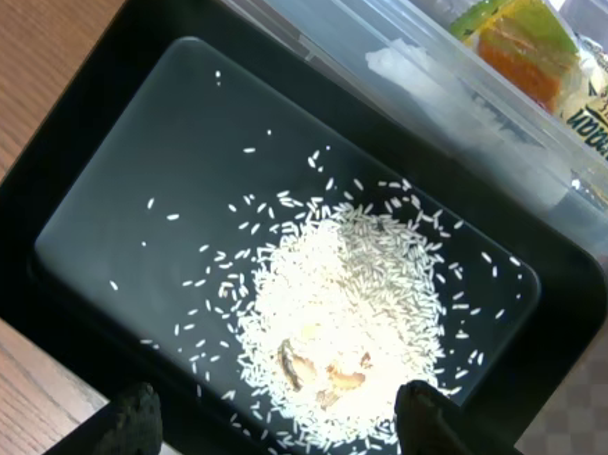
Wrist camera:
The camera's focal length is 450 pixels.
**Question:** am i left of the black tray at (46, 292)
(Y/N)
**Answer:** N

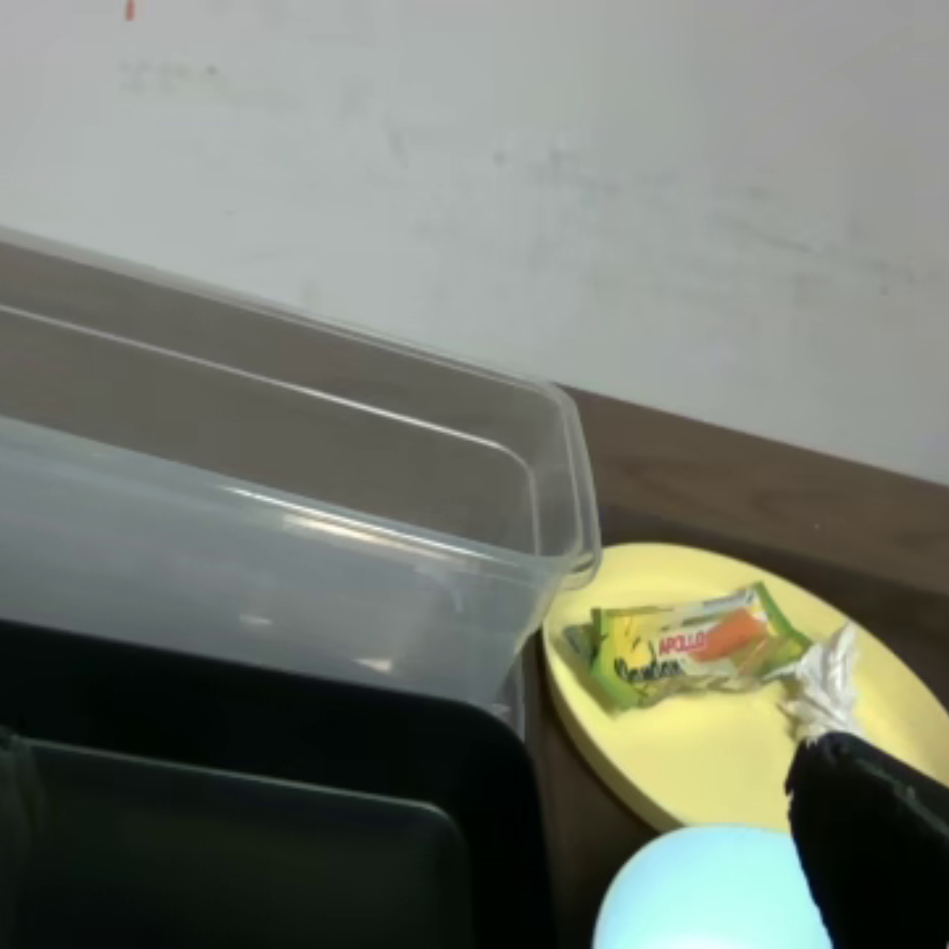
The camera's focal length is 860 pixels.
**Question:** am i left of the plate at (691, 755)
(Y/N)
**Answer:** Y

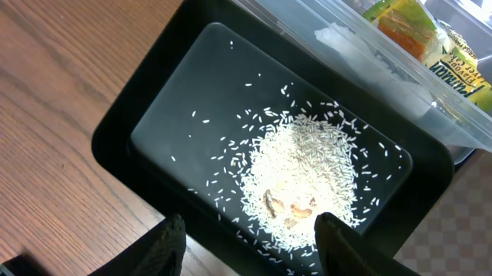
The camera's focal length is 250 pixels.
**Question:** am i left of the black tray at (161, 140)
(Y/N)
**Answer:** N

